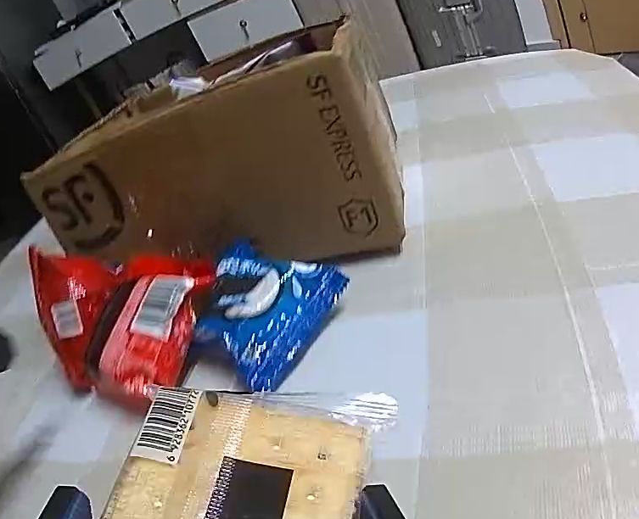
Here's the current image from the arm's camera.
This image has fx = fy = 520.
Operator: Which is the more faraway one, point (x=312, y=203) or point (x=445, y=337)?
Robot: point (x=312, y=203)
Operator: How far is point (x=193, y=214) from point (x=310, y=171)?
Robot: 6.9 cm
Operator: Tell me how far into the scene point (x=339, y=55) sits, measured from the camera.
Robot: 21.8 cm
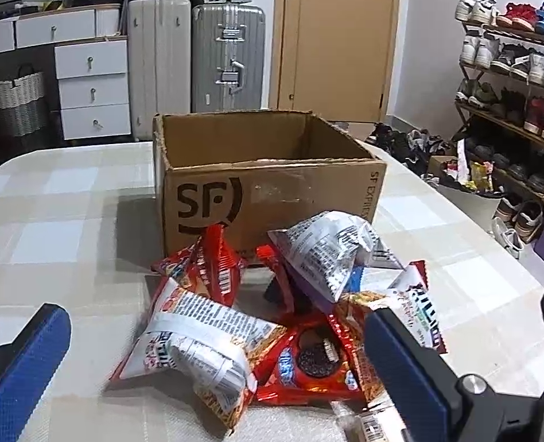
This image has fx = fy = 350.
Operator: Which is the more faraway one, point (x=506, y=139) or point (x=435, y=434)?
Robot: point (x=506, y=139)
Operator: How far is point (x=504, y=170) from point (x=54, y=3)?
Robot: 281.8 cm
Operator: Tell me how far into the scene point (x=54, y=3) sits, measured from the camera.
Robot: 138.2 cm
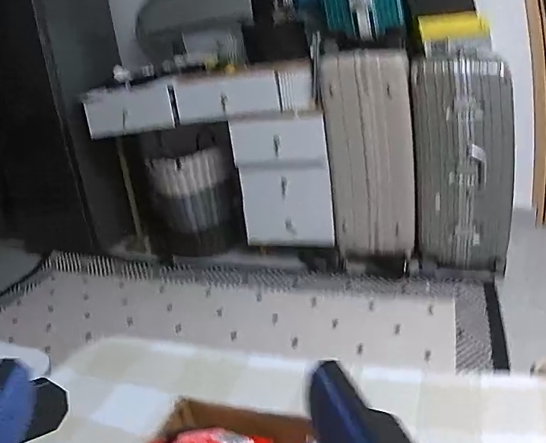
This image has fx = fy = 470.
Operator: How far is point (x=540, y=75) from point (x=249, y=233)?
Robot: 143.9 cm
Operator: Tell me how far into the scene point (x=78, y=200) sits, measured from the camera.
Robot: 198.8 cm
